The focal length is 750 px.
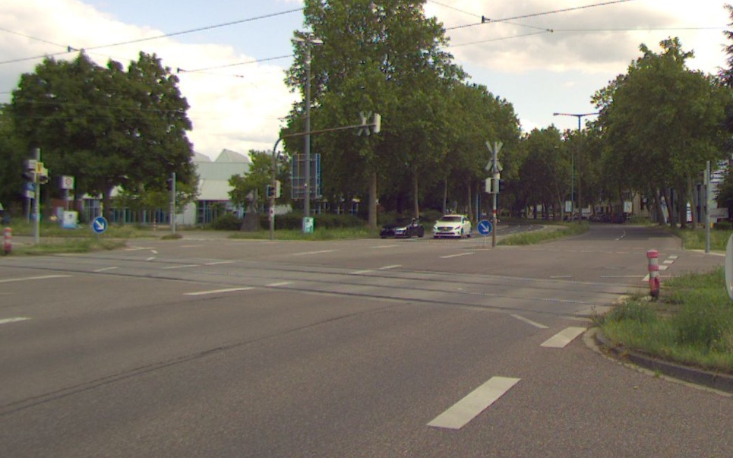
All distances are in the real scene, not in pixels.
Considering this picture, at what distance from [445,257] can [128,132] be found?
137 ft

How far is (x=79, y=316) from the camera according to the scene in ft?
32.8

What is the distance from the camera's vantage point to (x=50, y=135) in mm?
56497

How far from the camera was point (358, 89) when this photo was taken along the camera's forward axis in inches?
2018

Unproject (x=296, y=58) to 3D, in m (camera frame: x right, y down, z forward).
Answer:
(-4.64, -11.35, 52.87)

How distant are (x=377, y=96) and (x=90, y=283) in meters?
36.8

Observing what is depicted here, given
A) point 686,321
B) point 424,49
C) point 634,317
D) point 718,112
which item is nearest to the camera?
point 686,321

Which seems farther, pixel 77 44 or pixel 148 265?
pixel 77 44

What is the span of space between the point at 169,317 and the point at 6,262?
462 inches

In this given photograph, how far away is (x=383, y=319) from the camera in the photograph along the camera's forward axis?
9.30m

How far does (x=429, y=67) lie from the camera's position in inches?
2158

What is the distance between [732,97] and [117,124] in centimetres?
4772

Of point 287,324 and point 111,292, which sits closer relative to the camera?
point 287,324

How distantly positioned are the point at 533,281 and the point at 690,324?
289 inches

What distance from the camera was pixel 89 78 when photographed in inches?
2207

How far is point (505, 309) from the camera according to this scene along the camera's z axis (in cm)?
1014

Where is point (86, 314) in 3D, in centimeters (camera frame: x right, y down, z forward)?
(-344, 102, 1024)

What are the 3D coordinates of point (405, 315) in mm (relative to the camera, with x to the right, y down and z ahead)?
(528, 1053, 9604)

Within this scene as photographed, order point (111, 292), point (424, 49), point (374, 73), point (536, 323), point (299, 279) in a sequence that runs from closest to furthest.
point (536, 323), point (111, 292), point (299, 279), point (374, 73), point (424, 49)

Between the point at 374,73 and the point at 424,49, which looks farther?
the point at 424,49

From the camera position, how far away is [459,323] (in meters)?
8.77

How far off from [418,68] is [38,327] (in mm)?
48579

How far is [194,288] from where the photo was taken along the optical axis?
13.1 m
